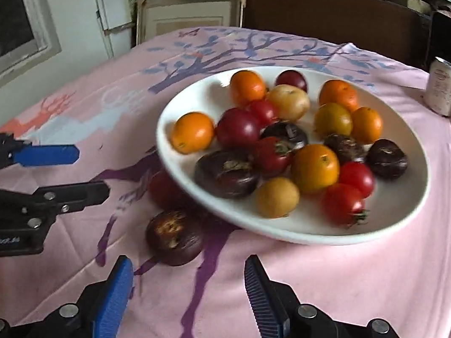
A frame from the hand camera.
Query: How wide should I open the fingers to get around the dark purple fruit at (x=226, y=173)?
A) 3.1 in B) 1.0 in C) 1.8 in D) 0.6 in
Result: C) 1.8 in
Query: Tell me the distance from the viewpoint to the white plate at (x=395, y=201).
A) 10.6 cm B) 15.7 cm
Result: B) 15.7 cm
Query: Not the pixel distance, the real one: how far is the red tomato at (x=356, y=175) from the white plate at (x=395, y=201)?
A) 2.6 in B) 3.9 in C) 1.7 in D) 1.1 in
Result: C) 1.7 in
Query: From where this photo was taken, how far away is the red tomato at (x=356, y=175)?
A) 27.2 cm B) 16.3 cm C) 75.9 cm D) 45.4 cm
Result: B) 16.3 cm
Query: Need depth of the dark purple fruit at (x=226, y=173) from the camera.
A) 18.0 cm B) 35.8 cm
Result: A) 18.0 cm
